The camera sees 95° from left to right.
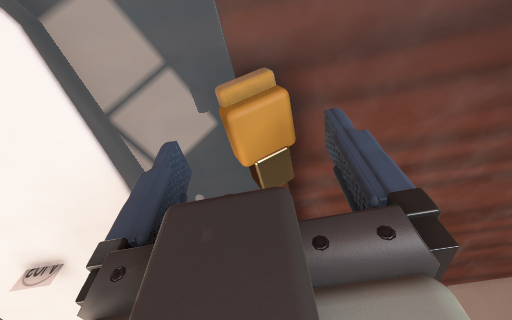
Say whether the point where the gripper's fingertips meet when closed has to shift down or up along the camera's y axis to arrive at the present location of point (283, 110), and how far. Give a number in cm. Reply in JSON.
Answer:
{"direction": "up", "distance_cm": 2.6}

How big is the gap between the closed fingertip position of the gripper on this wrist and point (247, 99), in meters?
0.04

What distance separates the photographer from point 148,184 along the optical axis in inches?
4.73

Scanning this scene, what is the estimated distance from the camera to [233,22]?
0.17m

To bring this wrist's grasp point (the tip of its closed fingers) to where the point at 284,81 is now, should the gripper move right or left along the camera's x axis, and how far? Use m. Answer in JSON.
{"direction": "right", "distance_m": 0.025}

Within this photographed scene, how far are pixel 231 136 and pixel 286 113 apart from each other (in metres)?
0.04

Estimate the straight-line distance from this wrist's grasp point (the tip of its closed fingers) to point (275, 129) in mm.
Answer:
33

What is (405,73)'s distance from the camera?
19.3 cm

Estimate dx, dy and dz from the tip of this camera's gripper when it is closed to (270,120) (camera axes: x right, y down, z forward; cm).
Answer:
(1.3, -1.8, 1.9)

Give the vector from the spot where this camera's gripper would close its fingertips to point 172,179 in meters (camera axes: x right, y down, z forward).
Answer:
(-0.046, 0.022, -0.021)

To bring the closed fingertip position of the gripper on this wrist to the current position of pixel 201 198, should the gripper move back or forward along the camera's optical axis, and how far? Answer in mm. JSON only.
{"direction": "back", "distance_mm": 97}

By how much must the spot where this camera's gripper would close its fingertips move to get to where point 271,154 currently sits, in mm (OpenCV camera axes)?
(15, 7, 36)

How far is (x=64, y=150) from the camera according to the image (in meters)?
0.19

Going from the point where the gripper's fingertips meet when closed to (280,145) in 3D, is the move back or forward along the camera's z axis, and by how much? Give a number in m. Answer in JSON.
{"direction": "forward", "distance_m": 0.036}

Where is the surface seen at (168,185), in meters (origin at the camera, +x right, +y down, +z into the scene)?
(-0.048, 0.014, 0.131)

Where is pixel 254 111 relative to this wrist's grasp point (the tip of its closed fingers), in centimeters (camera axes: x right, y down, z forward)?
(0.1, -2.3, 1.0)

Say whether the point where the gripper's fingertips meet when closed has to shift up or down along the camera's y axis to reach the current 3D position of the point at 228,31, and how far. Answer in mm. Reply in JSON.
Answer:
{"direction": "up", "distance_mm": 80}

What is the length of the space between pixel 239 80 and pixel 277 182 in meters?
0.09

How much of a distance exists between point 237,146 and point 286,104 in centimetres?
4.8

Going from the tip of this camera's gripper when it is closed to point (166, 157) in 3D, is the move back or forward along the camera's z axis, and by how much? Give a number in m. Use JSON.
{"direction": "back", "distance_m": 0.019}
